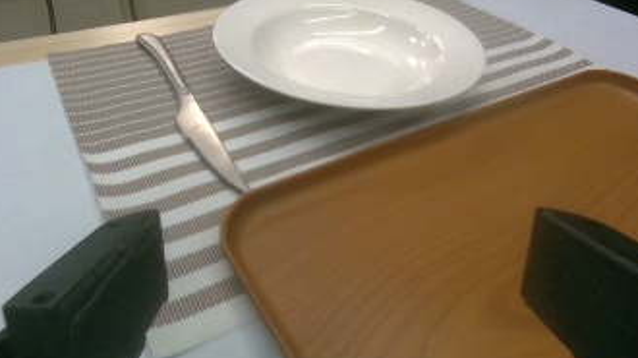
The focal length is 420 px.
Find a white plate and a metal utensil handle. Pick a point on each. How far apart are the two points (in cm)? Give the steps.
White plate: at (345, 47), depth ≈ 37.3 cm
Metal utensil handle: at (147, 41), depth ≈ 36.3 cm
Offset across the image ≈ 17.2 cm
Depth offset = 37.3 − 36.3 = 1.0 cm
Total distance = √(offset across the image² + depth offset²) = √(17.2² + 1.0²) = 17.2 cm
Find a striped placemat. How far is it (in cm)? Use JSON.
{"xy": [285, 134], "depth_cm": 29.0}
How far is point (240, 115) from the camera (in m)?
0.302
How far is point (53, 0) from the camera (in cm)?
115.0
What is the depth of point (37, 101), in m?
0.297
